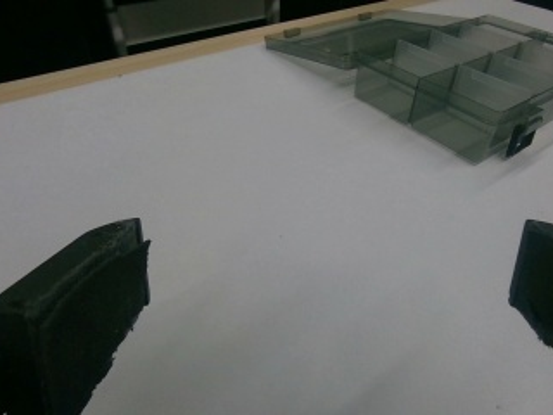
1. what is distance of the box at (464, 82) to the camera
Around 29 centimetres.
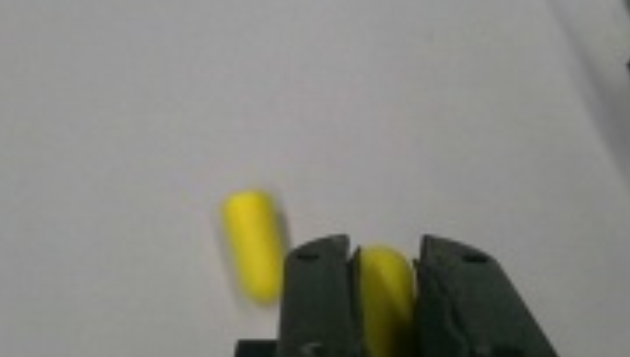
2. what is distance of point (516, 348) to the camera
Around 8 centimetres.
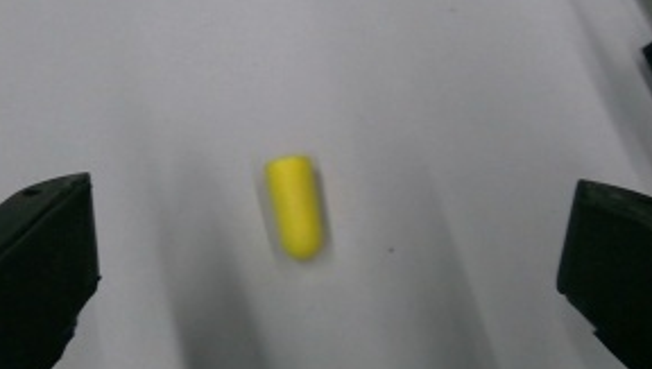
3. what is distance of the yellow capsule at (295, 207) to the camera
Around 12 centimetres.
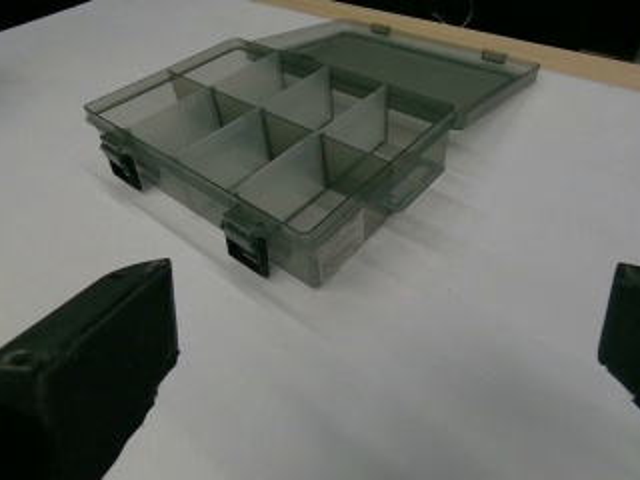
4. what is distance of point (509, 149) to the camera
Around 28 centimetres.
